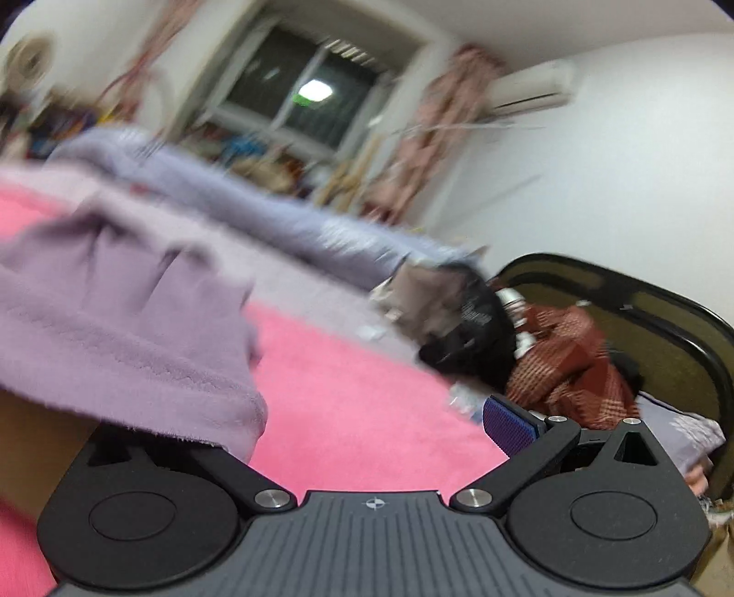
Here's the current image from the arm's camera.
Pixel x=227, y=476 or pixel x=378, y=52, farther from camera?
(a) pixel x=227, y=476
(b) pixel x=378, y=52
(b)
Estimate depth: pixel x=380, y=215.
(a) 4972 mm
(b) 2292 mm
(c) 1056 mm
(b)
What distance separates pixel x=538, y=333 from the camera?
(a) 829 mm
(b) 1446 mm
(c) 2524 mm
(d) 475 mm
(a)
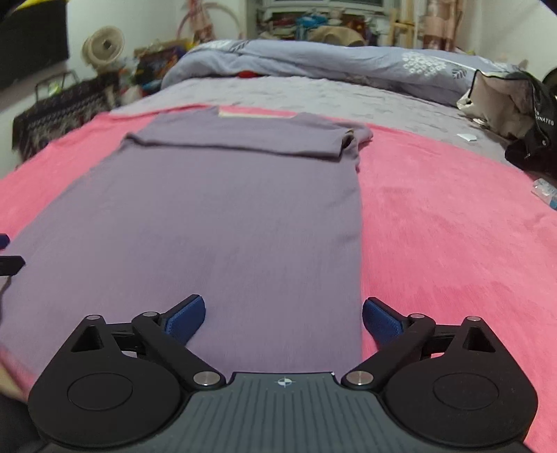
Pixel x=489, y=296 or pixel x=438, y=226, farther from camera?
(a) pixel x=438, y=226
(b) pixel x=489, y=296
(a)
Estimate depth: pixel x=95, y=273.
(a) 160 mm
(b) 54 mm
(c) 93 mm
(a)
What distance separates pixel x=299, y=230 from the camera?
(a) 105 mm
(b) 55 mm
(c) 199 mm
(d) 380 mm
(c)
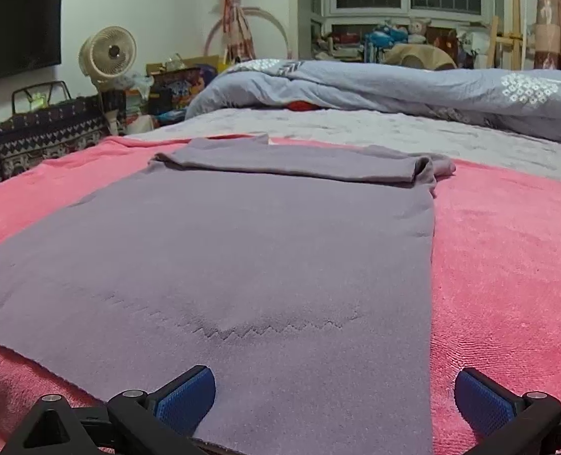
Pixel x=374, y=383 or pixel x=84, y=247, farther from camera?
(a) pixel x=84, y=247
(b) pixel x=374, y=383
(a)
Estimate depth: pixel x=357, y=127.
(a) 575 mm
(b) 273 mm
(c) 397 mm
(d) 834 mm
(d)
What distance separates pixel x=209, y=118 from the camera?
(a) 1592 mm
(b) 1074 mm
(b)
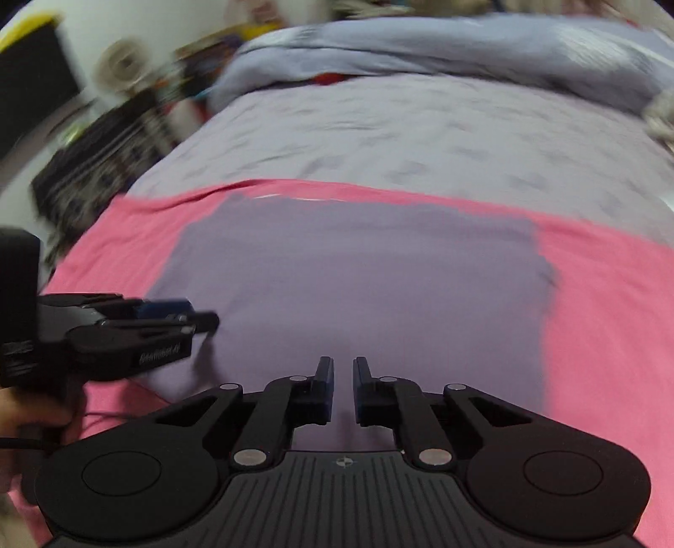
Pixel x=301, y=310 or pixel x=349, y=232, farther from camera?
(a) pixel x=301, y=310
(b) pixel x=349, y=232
(b)
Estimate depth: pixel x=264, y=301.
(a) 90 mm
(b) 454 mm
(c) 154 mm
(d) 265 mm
(d)
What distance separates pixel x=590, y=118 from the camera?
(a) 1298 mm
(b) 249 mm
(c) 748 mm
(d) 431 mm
(d)
